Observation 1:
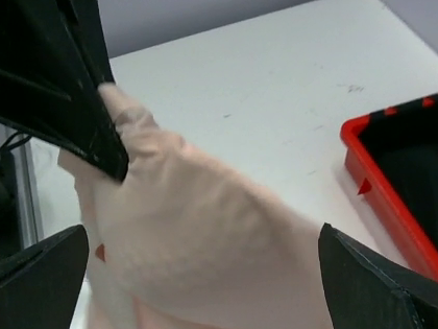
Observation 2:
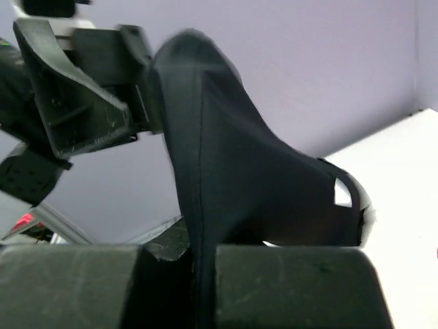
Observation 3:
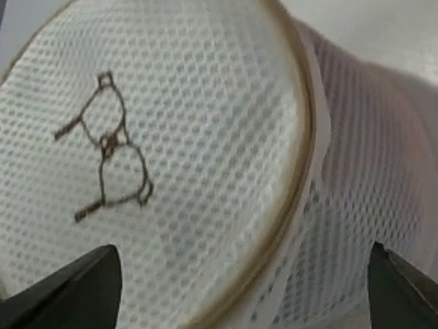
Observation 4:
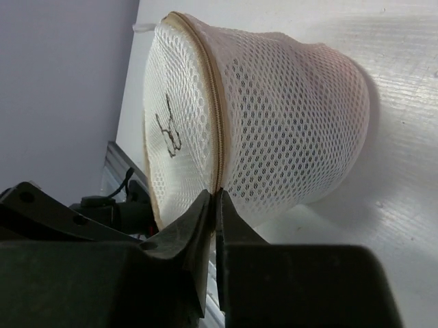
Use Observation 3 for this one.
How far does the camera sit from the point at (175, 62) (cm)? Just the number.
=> 21.7
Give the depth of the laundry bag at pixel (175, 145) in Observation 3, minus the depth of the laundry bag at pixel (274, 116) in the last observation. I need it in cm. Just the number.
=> 5.2
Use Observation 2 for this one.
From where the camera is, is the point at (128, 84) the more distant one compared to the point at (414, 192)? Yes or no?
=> no
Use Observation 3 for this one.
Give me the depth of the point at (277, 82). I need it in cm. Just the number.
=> 18.7
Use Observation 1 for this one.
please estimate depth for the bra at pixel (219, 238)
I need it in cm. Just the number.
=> 16.5
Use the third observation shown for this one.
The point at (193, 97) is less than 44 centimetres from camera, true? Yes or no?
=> yes
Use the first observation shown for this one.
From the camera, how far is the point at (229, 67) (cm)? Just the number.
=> 73.0
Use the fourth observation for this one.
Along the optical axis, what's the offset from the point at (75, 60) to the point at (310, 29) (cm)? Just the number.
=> -33.5
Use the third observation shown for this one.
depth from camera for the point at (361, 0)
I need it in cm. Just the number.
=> 32.9
